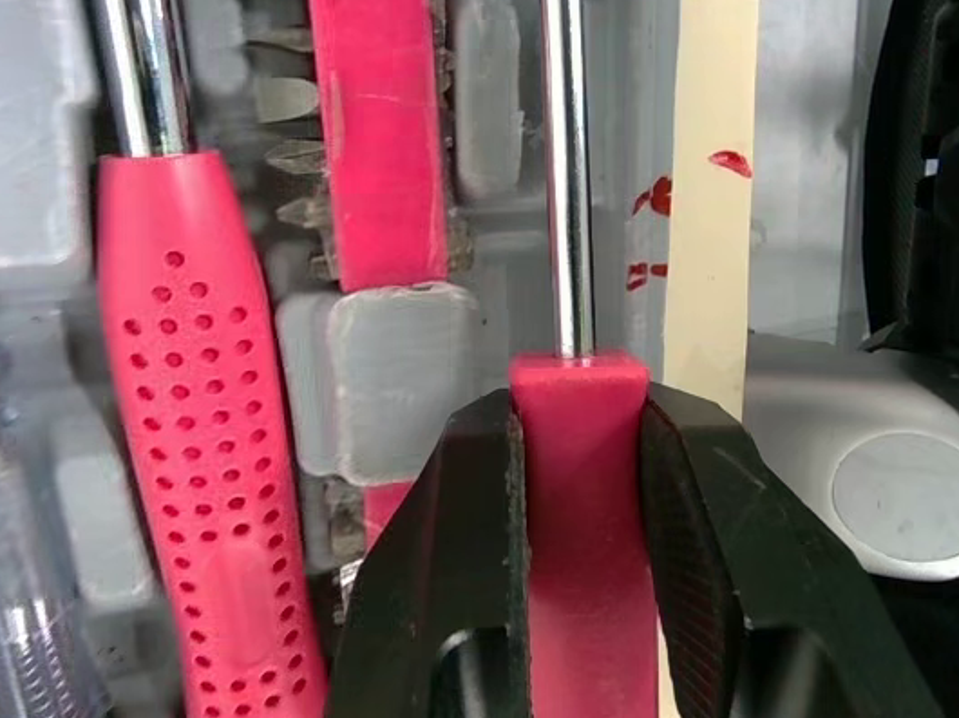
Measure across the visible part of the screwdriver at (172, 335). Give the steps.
Actual size: about 2.1 cm
Opposite edges: (107, 347), (271, 318)
Size in pixels = sqrt((271 - 107)^2 + (347 - 318)^2) = 167 px
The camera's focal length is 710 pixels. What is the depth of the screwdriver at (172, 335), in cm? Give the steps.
Depth = focal length * actual size / size in pixels = 710 * 2.1 / 167 = 8.9 cm
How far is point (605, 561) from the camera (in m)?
0.093
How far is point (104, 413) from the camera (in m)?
0.102
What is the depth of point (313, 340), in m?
0.102
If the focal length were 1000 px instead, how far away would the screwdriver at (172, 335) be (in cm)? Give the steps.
Depth = focal length * actual size / size in pixels = 1000 * 2.1 / 167 = 12.6 cm
